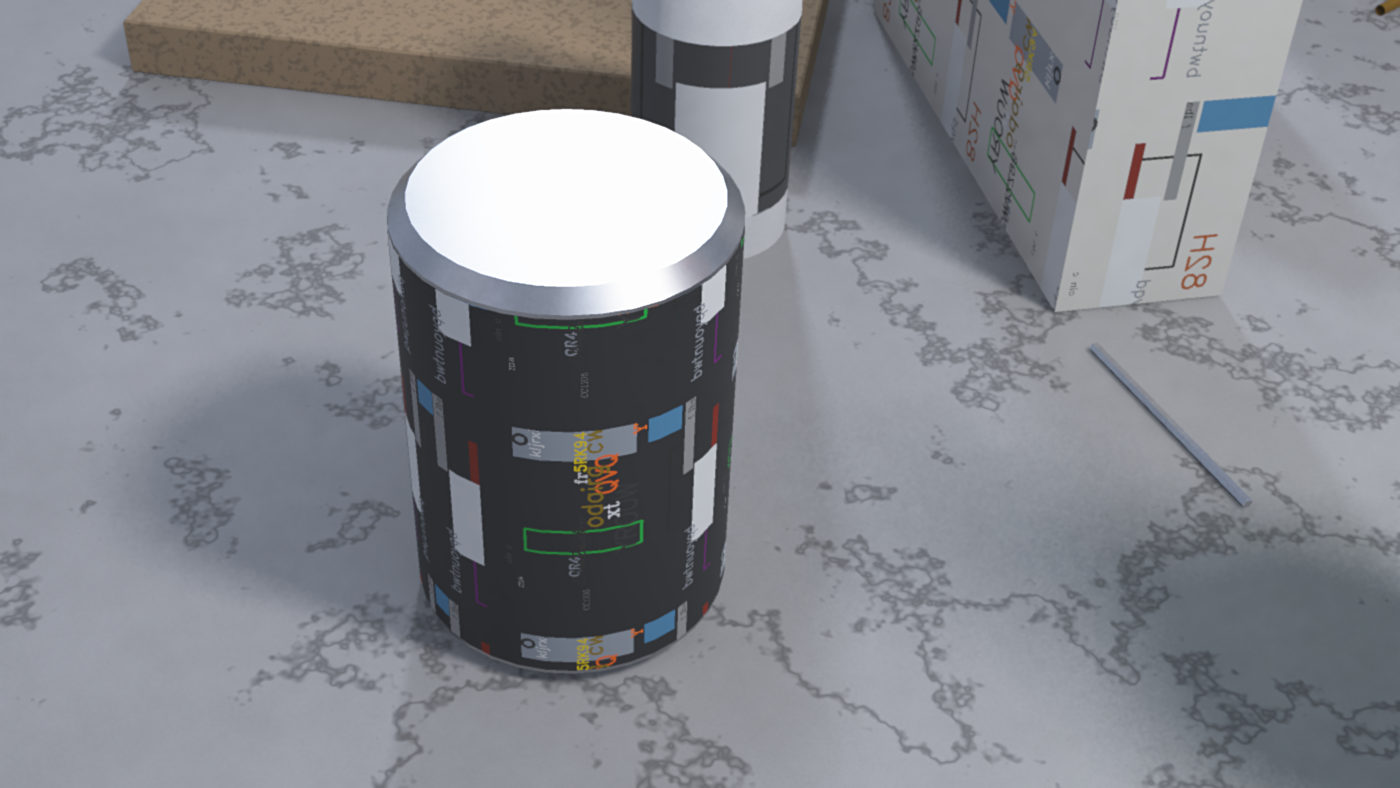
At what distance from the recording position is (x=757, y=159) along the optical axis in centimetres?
51.6

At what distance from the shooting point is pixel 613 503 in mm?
369

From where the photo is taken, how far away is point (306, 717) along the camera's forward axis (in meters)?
0.393

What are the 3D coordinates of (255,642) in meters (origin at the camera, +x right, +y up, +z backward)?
(-0.104, -0.058, -0.410)

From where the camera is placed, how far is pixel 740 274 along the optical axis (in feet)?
1.204

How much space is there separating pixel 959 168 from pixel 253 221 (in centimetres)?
22.8

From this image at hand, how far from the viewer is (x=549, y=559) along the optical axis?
37.8 cm

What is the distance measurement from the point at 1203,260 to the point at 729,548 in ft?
0.591

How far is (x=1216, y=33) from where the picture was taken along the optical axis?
469 millimetres

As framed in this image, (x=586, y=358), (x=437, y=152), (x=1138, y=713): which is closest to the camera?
(x=586, y=358)

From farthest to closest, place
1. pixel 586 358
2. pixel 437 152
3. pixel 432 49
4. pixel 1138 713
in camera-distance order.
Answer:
pixel 432 49 > pixel 1138 713 > pixel 437 152 > pixel 586 358

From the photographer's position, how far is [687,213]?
1.172ft

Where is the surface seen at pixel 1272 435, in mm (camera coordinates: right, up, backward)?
(157, -11, -481)

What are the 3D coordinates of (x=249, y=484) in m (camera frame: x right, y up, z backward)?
(-0.116, -0.023, -0.452)

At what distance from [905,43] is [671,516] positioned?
0.997 ft

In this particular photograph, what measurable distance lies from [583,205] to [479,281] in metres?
0.032

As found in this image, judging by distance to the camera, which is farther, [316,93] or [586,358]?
[316,93]

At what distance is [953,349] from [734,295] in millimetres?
156

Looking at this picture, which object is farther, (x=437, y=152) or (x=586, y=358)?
(x=437, y=152)

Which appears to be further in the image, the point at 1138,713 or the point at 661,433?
the point at 1138,713

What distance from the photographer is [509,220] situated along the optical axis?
1.159ft

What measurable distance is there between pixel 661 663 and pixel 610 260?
0.111m

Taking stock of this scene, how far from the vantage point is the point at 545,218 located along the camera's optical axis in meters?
0.354
